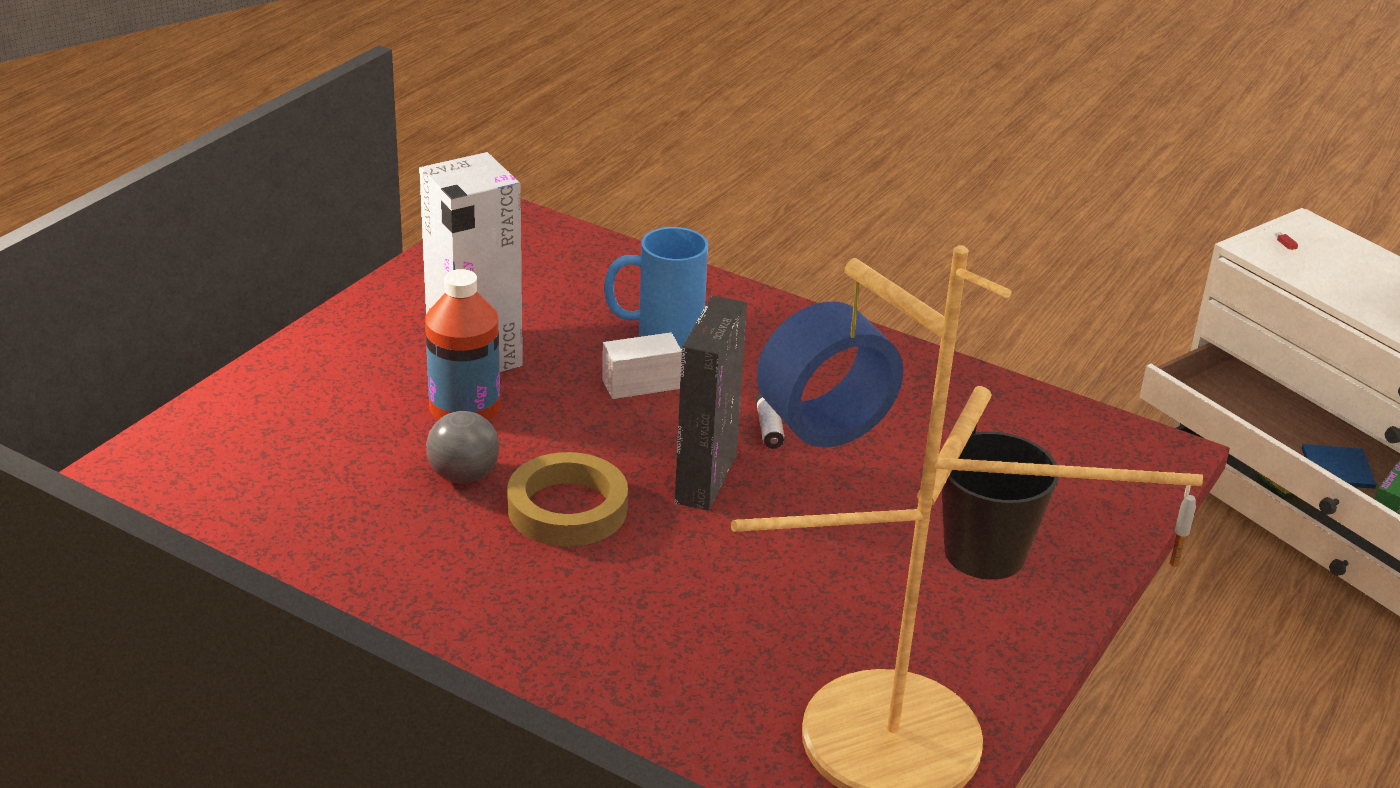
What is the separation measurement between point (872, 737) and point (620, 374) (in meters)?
0.516

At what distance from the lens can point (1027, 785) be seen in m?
2.675

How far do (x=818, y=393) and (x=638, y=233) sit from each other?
2.124 meters

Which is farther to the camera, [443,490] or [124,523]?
[443,490]

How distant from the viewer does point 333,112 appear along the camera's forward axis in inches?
83.61

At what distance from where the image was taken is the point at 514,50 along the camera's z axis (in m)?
4.676

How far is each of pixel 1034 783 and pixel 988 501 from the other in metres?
1.460

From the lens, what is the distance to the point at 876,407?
1.374m

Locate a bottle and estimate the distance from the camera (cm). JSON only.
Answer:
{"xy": [462, 350], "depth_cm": 173.7}

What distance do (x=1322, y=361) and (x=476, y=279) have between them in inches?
70.22

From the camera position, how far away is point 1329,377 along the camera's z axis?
3.017 m

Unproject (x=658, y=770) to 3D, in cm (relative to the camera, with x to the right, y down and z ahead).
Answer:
(-2.4, 21.5, 106.6)

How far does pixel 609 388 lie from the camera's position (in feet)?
6.030

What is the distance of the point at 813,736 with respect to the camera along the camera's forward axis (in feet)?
4.737

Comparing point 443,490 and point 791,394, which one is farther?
point 443,490

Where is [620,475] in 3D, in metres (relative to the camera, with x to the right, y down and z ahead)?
(-0.072, 0.074, 1.692)

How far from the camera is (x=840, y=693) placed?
58.46 inches

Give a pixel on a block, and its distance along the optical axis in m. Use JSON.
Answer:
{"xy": [641, 365], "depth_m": 1.822}

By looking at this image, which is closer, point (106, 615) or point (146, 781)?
point (106, 615)
